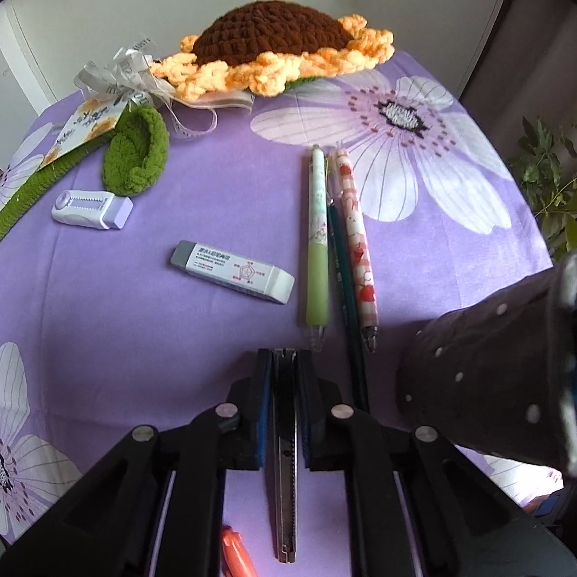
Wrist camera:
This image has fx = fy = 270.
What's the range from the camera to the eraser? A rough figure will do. Approximately 13cm.
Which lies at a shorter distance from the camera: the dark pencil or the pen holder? It's the pen holder.
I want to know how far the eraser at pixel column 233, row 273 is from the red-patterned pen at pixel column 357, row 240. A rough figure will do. I'd say 7cm.
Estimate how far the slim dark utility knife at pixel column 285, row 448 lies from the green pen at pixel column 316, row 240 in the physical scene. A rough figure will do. About 11cm, straight-line.
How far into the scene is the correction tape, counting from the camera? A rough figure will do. The depth is 14cm.
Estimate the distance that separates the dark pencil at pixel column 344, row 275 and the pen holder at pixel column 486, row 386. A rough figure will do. Estimated: 9cm.
